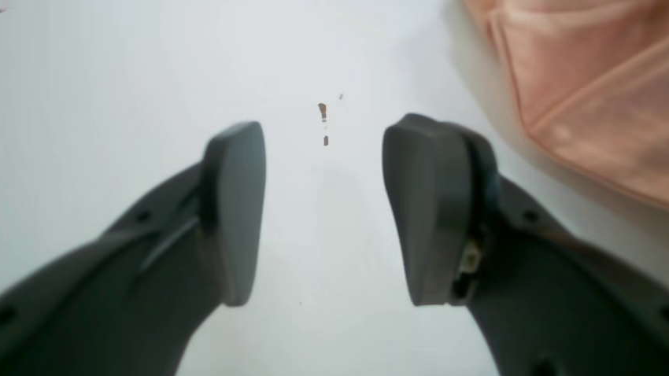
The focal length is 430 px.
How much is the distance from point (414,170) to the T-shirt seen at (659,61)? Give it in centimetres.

11.0 cm

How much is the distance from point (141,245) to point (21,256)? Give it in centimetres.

22.6 cm

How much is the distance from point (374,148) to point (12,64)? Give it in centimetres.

27.5 cm

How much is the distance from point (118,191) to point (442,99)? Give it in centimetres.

17.9 cm

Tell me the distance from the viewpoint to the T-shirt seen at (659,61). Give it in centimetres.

14.0 cm

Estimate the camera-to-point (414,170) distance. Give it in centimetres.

9.5 cm

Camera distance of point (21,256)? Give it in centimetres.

24.6 cm

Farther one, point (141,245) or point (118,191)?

Point (118,191)

